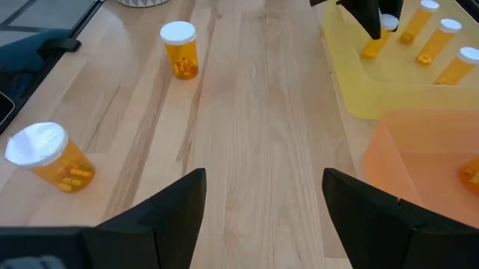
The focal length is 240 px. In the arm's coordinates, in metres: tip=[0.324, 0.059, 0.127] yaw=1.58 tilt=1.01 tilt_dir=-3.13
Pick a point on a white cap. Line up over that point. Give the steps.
White cap: at (37, 144)
Going straight down, the gripper lands at: (253, 248)
Offset right in the picture ~ -0.184 m
Offset up in the picture ~ 0.068 m
Picture right, in the arm's axes = (cos(yaw), sin(yaw)) = (cos(1.58), sin(1.58)) = (-0.009, 1.000)
Picture up, in the arm's axes = (-sin(yaw), cos(yaw)) = (-1.000, -0.009)
Move = offset right * picture right + offset up * picture up = -0.184 * (-0.009, 1.000) + 0.068 * (-1.000, -0.009) = (-0.066, -0.185) m
New position = tip + move = (0.324, 0.059) + (-0.066, -0.185) = (0.258, -0.126) m
Length of the move = sqrt((-0.066)**2 + (-0.185)**2) = 0.196 m
Lined up already (within 0.02 m)? 0.196 >= 0.02, so no
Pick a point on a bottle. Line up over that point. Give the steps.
Bottle: at (450, 27)
Going straight down, the gripper lands at: (253, 248)
Offset right in the picture ~ 0.274 m
Offset up in the picture ~ 0.265 m
Picture right, in the arm's axes = (cos(yaw), sin(yaw)) = (cos(1.58), sin(1.58)) = (-0.009, 1.000)
Picture up, in the arm's axes = (-sin(yaw), cos(yaw)) = (-1.000, -0.009)
Move = offset right * picture right + offset up * picture up = 0.274 * (-0.009, 1.000) + 0.265 * (-1.000, -0.009) = (-0.267, 0.272) m
New position = tip + move = (0.324, 0.059) + (-0.267, 0.272) = (0.057, 0.331) m
Length of the move = sqrt((-0.267)**2 + 0.272**2) = 0.381 m
Lined up already (within 0.02 m)? 0.381 >= 0.02, so no
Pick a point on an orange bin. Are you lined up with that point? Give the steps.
Orange bin: at (423, 146)
Going straight down, the gripper lands at: (253, 248)
Offset right in the picture ~ 0.196 m
Offset up in the picture ~ 0.104 m
Picture right, in the arm's axes = (cos(yaw), sin(yaw)) = (cos(1.58), sin(1.58)) = (-0.009, 1.000)
Picture up, in the arm's axes = (-sin(yaw), cos(yaw)) = (-1.000, -0.009)
Move = offset right * picture right + offset up * picture up = 0.196 * (-0.009, 1.000) + 0.104 * (-1.000, -0.009) = (-0.106, 0.195) m
New position = tip + move = (0.324, 0.059) + (-0.106, 0.195) = (0.218, 0.254) m
Length of the move = sqrt((-0.106)**2 + 0.195**2) = 0.222 m
Lined up (within 0.02 m)? 0.222 >= 0.02, so no
